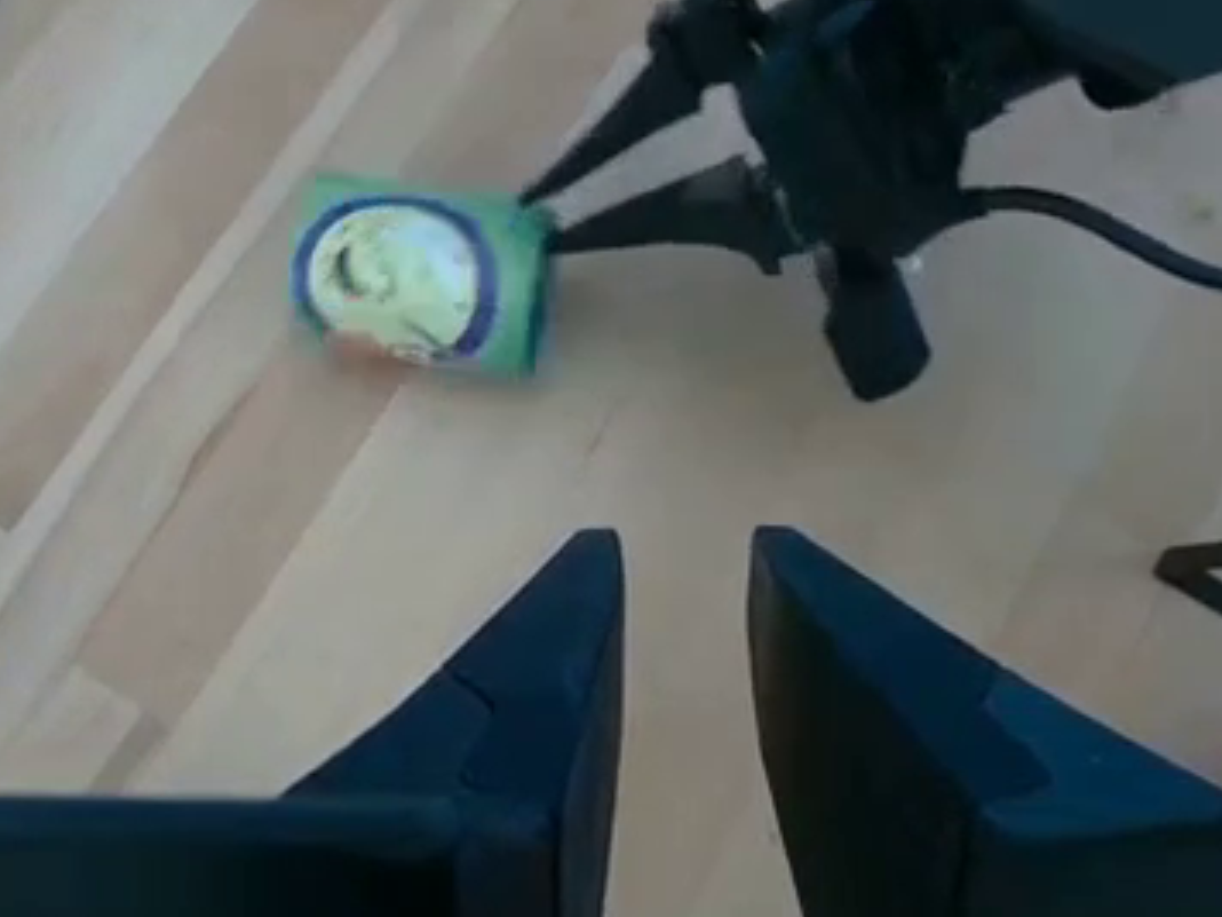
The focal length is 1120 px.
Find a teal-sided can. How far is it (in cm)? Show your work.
Position in the image: (420, 262)
Opposite edges: (298, 256), (542, 292)
Size in the image = √((542 − 298)² + (292 − 256)²) = 247 px
Physical size ≈ 9.0 cm
Distance from the camera = focal length × physical size / size in the image = 1120 × 9.0 / 247 = 40.8 cm
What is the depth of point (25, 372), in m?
0.428
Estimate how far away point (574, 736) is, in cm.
6.5
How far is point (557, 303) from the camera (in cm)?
43.1
